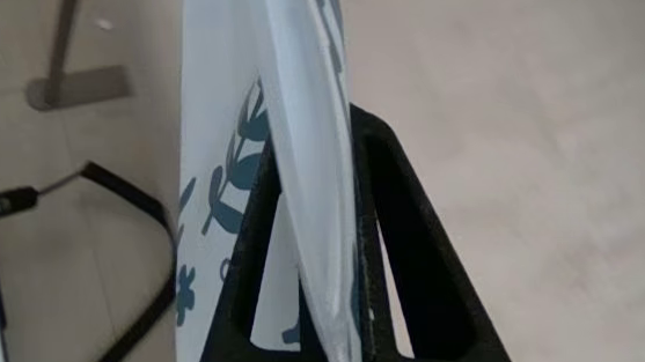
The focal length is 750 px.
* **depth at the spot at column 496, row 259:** 26.5 cm
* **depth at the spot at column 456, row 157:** 27.0 cm
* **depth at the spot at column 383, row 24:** 27.3 cm
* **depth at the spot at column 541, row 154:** 28.6 cm
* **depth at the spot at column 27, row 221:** 92.8 cm
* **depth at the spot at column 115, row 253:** 95.8 cm
